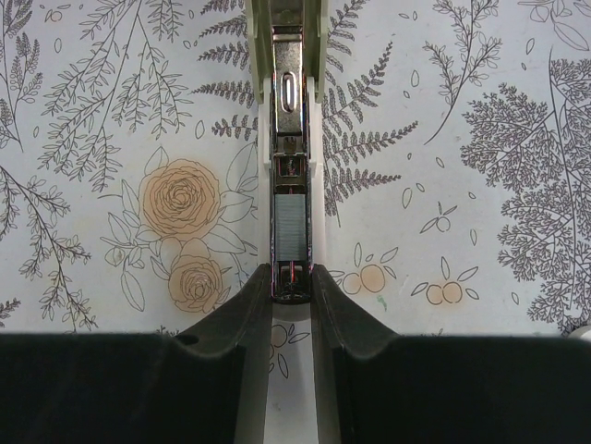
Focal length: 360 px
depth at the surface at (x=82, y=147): 18.0 centimetres
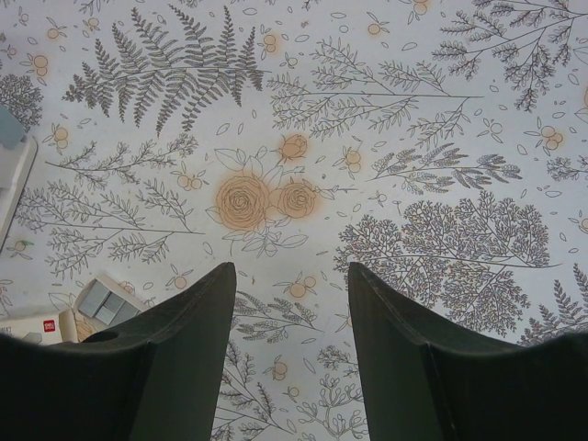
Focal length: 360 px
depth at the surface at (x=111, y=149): 27.7 centimetres
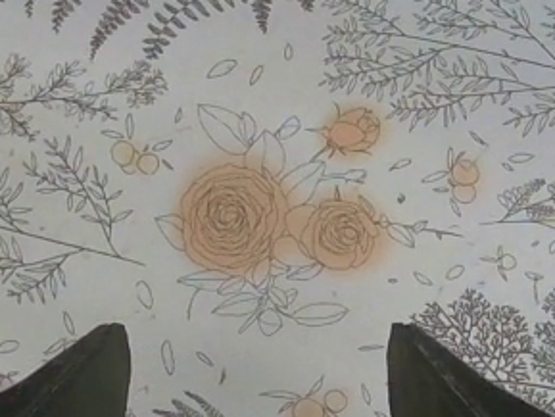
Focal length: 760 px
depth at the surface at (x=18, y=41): 29.4 centimetres
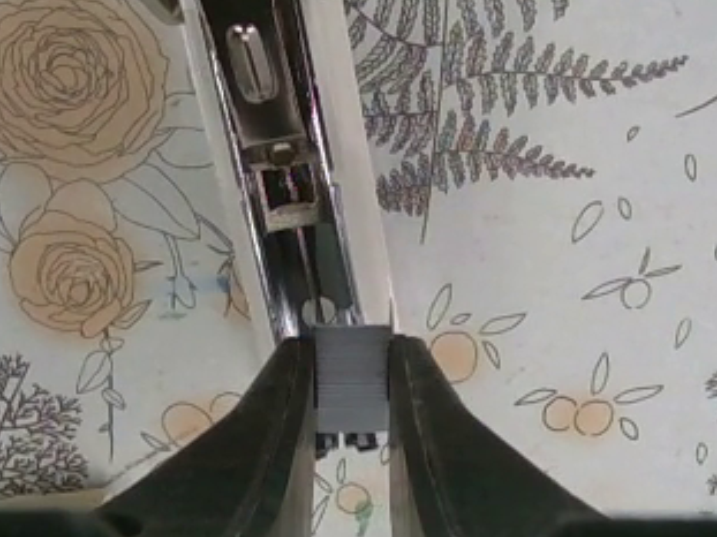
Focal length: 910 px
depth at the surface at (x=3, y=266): 18.7 centimetres
